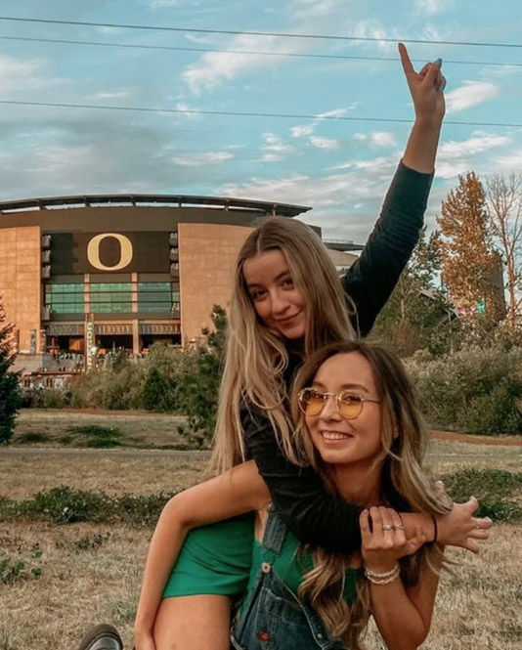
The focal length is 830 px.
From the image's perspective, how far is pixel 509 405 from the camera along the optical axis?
21.9 metres

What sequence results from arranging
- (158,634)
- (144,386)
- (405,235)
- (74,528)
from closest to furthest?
(158,634) → (405,235) → (74,528) → (144,386)

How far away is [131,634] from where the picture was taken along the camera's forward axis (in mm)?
4016

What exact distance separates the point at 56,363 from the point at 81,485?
179 ft

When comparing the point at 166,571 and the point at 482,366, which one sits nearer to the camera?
the point at 166,571

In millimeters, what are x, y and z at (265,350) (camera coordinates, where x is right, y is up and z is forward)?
(11, -64, 2090)

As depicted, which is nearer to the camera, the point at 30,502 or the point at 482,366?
the point at 30,502

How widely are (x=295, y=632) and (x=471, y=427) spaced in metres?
20.9

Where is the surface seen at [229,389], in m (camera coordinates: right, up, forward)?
(-0.08, -0.16, 2.08)

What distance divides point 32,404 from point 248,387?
31826 millimetres

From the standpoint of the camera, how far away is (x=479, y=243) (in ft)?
122

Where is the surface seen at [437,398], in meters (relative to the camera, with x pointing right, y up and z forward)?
(5.09, -2.11, 23.83)

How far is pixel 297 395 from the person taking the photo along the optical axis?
6.28 ft

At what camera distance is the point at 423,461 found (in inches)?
79.7

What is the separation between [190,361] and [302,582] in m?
26.2

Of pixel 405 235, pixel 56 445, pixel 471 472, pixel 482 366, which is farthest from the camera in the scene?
pixel 482 366

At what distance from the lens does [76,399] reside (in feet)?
105

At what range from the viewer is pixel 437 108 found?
2.23m

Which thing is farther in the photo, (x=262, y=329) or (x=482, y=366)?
(x=482, y=366)

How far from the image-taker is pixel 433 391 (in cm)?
2394

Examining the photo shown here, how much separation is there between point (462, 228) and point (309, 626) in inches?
1469

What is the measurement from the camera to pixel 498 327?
28.7m

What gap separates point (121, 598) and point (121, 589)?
7.8 inches
